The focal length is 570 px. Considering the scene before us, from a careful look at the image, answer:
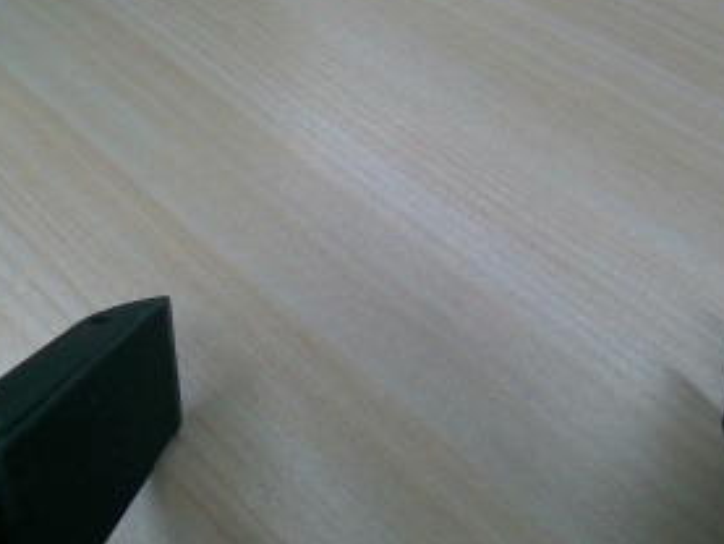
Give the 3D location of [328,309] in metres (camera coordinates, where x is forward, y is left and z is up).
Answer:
(0.108, 0.006, -0.007)

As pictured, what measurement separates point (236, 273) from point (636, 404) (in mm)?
78

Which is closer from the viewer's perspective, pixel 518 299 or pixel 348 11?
pixel 518 299

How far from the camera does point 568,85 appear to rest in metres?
0.130

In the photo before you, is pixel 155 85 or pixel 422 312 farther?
pixel 155 85

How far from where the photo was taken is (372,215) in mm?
117

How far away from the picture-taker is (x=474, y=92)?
0.131m

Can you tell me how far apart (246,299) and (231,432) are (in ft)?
0.082

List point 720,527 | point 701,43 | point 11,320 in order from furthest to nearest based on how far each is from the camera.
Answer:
point 701,43, point 11,320, point 720,527

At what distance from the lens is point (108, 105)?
13.4 cm

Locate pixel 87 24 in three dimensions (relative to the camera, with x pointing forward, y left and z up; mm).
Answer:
(147, 69, 63)

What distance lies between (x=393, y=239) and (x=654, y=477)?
63 millimetres

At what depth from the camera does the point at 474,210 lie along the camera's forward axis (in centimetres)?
11.6

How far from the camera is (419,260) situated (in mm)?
112

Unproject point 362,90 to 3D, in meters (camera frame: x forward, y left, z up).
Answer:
(0.133, 0.000, 0.042)

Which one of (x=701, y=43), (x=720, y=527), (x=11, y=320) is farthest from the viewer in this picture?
(x=701, y=43)

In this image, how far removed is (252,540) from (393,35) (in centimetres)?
11.6

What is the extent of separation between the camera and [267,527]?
9.2 cm

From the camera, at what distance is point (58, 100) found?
0.445ft

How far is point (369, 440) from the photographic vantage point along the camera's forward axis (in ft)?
0.318

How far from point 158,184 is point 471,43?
81 mm

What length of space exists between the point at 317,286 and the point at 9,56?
0.101 metres

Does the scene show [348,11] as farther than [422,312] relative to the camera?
Yes
